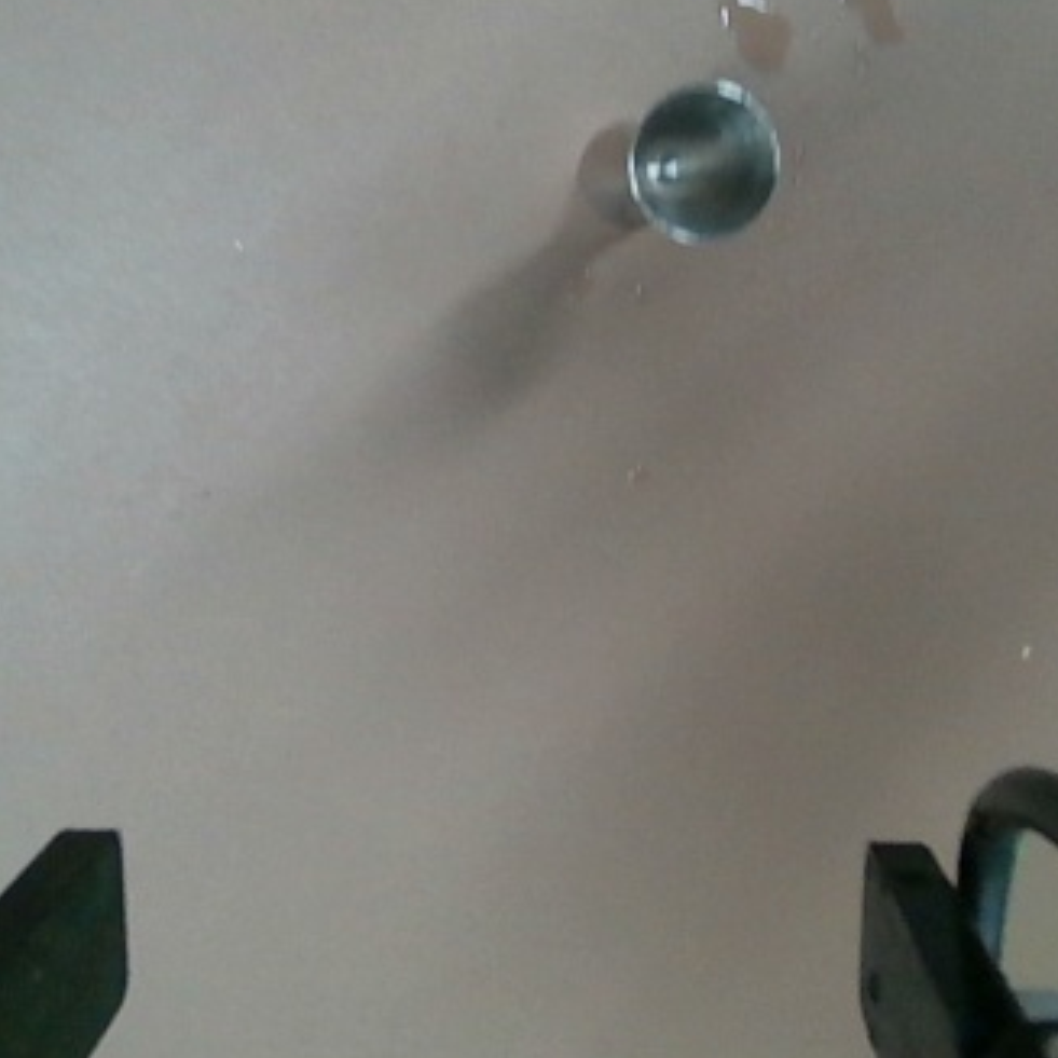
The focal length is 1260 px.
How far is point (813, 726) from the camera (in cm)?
55.4
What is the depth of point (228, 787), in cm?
51.6
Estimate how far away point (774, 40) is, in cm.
50.3
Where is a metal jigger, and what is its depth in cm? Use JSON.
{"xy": [697, 173], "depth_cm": 40.0}
